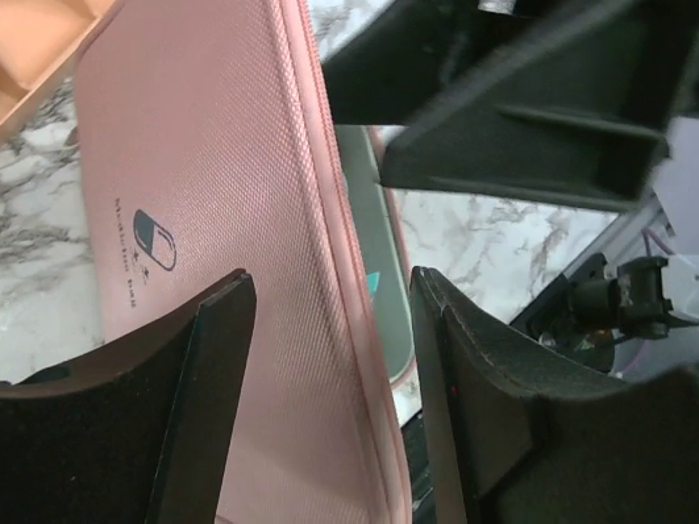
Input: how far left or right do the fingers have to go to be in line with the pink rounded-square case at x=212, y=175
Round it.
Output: Left 5 cm
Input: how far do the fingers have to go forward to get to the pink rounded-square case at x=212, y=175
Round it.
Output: 5 cm
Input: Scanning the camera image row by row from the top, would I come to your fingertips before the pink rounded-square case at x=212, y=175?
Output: No
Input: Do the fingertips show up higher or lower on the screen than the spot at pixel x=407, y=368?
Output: Higher
